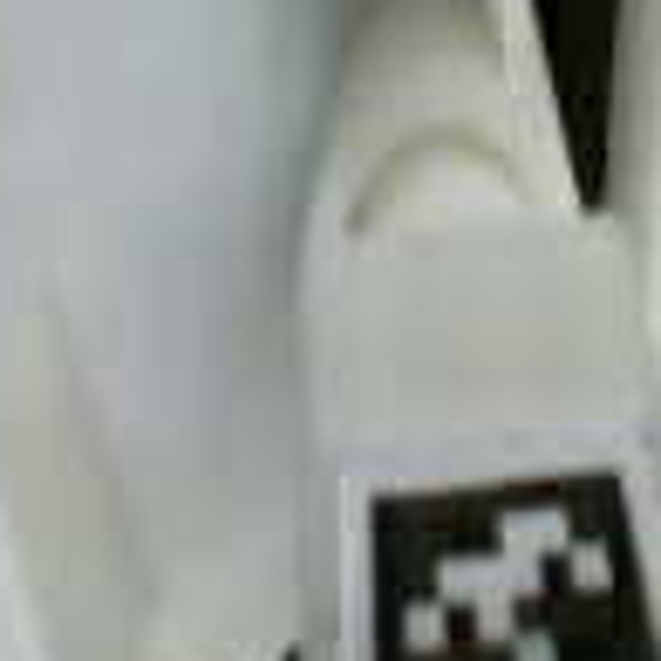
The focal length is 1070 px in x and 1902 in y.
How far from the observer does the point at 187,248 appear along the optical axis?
0.487 feet

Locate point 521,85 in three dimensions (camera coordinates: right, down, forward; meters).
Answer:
(0.021, -0.015, 0.117)

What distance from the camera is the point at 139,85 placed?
0.145 metres

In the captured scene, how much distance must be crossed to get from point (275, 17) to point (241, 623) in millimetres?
45

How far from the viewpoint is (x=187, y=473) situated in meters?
0.155

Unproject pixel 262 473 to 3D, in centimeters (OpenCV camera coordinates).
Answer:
(-0.9, 1.1, 15.4)

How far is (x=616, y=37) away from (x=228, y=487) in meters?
0.064

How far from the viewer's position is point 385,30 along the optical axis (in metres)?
0.137

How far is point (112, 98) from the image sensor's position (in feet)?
0.477

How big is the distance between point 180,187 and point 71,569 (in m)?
0.031

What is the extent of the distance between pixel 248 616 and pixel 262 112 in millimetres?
38

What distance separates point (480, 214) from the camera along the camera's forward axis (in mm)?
118

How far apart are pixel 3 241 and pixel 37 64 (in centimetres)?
1.5

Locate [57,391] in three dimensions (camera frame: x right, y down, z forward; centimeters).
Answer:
(-3.6, 0.4, 15.0)

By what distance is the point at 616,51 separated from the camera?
13.9cm

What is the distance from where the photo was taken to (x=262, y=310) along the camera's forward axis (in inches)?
5.87

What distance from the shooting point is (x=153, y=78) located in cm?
14.4
